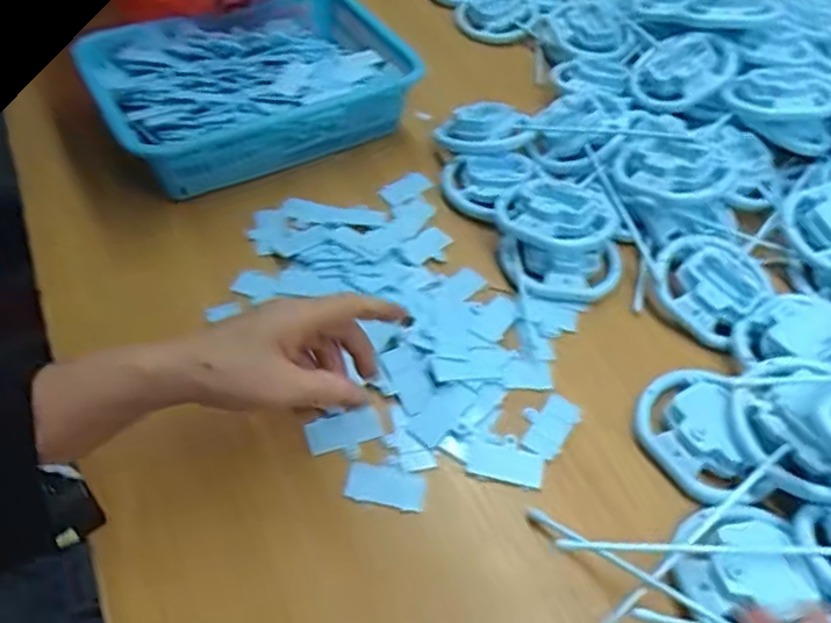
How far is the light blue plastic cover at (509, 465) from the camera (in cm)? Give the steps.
Edges: (465, 454), (544, 472)
Real size ≈ 5.5 cm
Size in pixels = √((544 − 465)² + (472 − 454)²) = 81 px
Focal length ≈ 690 px
Distance = focal length × real size / size in pixels = 690 × 5.5 / 81 = 46.9 cm
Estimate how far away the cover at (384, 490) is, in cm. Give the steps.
Edges: (346, 477), (426, 495)
Real size ≈ 5.4 cm
Size in pixels = √((426 − 346)² + (495 − 477)²) = 82 px
Distance = focal length × real size / size in pixels = 690 × 5.4 / 82 = 45.4 cm
